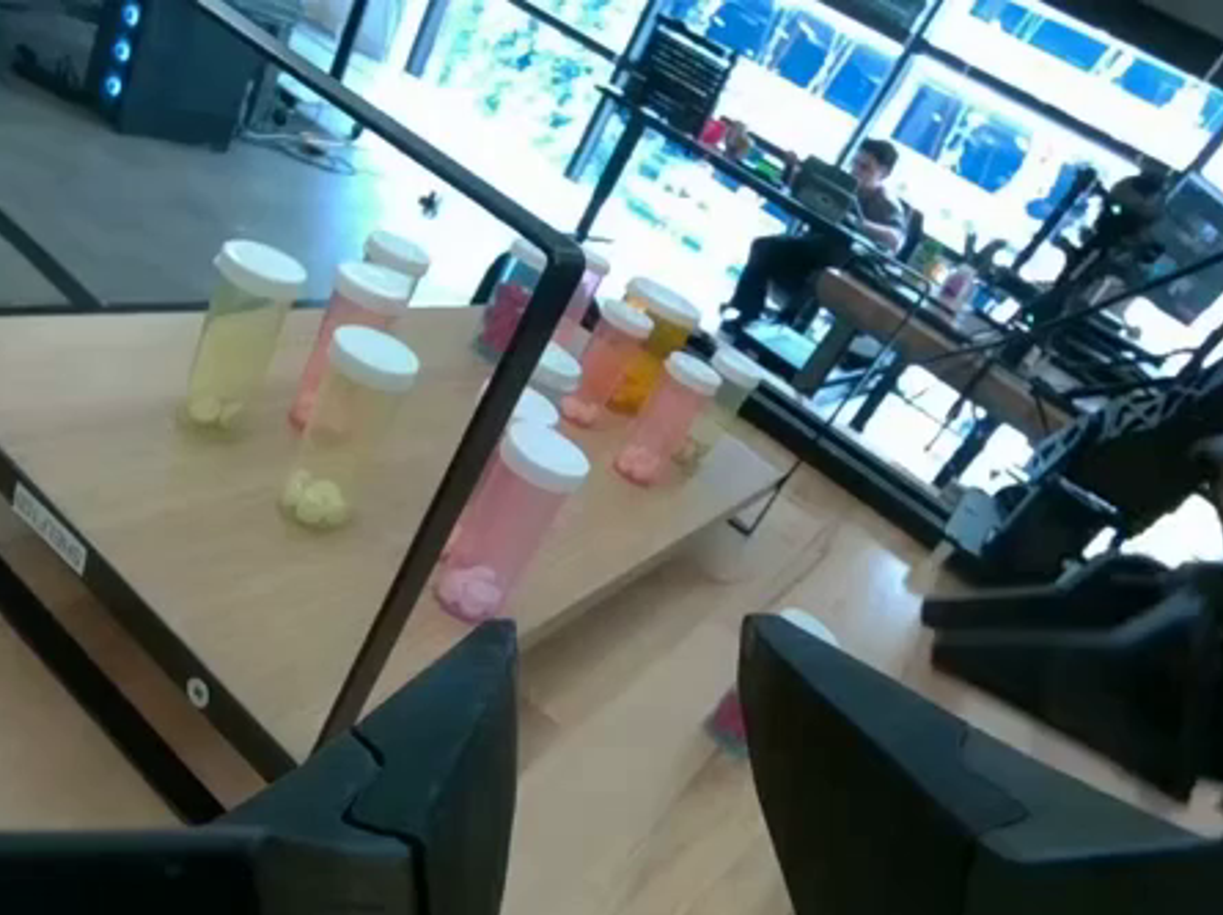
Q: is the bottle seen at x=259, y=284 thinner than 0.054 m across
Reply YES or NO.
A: YES
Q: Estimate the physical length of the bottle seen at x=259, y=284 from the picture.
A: 0.067 m
